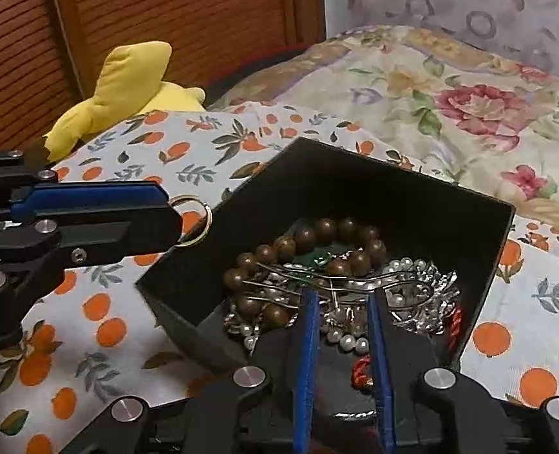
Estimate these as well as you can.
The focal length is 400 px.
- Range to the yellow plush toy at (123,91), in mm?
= 537
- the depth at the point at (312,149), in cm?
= 22.5
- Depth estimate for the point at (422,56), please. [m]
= 1.064
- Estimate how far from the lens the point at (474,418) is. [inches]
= 2.5
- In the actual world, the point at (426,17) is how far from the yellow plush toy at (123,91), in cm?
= 175.4
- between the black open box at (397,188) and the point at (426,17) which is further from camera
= point at (426,17)
